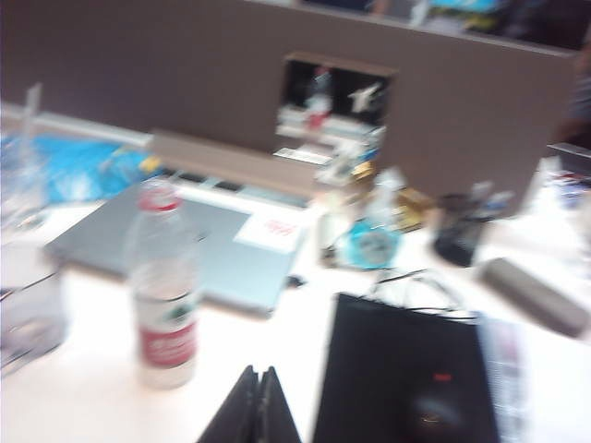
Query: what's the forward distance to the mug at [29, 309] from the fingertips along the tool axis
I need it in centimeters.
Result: 24.9
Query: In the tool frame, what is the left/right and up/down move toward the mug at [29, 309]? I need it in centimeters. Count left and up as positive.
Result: [27.1, -21.9]
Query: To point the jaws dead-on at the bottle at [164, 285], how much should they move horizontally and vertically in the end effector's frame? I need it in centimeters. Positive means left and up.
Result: [11.4, -15.8]
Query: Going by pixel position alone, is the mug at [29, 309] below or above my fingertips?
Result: above
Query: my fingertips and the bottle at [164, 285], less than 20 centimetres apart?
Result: no
